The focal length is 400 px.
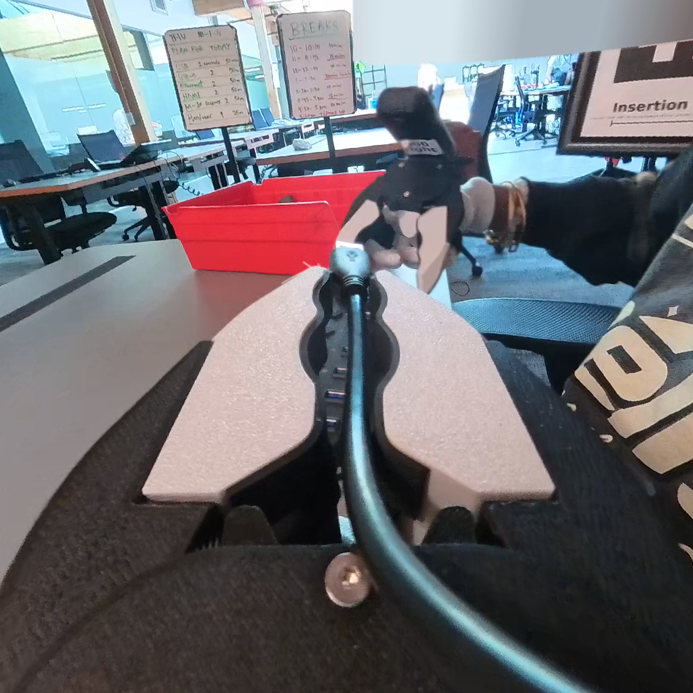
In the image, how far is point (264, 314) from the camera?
10.4 cm

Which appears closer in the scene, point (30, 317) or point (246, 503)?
point (246, 503)

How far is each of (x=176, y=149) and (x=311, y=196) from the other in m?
3.45

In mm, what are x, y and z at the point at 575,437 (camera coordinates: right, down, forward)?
(41, 16, 73)

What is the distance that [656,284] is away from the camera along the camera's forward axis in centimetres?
23.1

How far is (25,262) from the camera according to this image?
369.4 cm

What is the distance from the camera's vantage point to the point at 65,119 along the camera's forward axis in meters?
4.74

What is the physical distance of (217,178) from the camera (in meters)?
4.17

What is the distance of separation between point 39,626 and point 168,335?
42.4cm

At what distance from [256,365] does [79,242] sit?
10.505 feet

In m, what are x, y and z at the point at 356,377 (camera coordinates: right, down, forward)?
(0.003, 0.007, 0.099)

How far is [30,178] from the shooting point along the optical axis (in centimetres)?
236.5

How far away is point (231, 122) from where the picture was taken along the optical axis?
4.649 feet

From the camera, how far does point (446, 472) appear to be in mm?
68

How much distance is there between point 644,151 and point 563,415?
576 mm

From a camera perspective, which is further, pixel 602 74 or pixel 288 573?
pixel 602 74

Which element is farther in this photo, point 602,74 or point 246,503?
point 602,74
